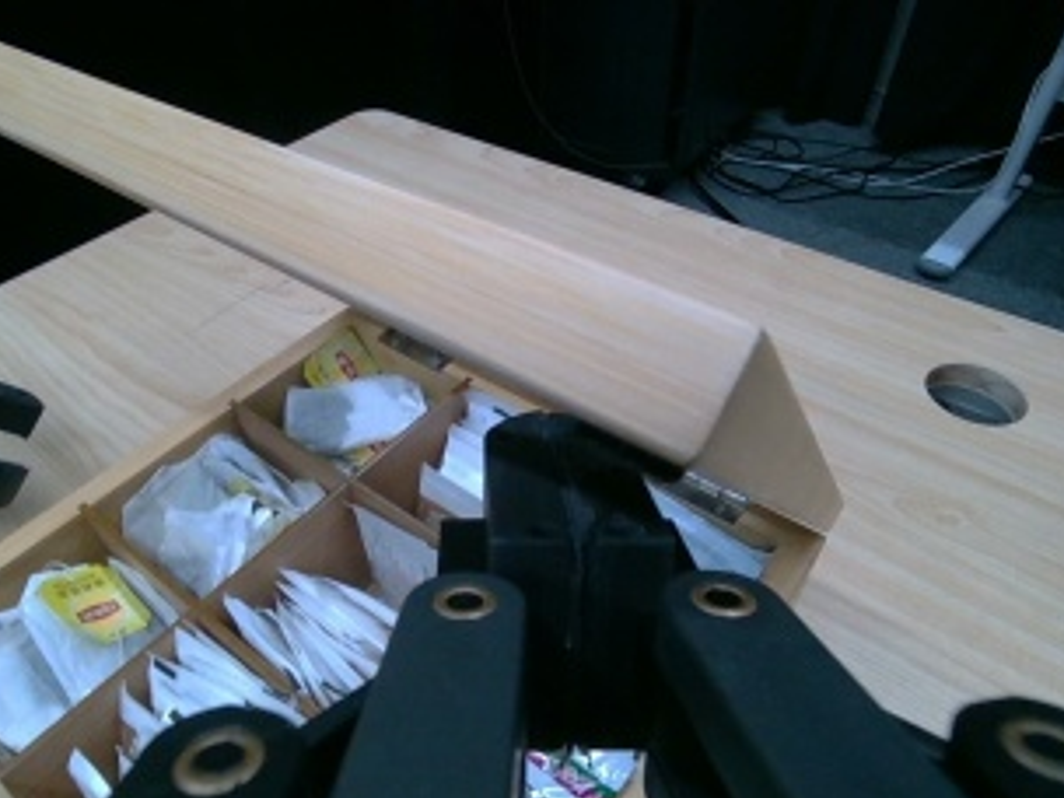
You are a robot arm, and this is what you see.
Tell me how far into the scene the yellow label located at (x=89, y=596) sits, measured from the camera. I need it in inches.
Close to 10.4 in.
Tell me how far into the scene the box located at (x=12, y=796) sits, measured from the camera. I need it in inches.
Close to 8.1 in.
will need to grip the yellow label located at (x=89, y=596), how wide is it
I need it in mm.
Just about 23 mm.
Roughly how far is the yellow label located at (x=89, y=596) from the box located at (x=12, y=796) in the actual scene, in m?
My estimate is 0.071 m.
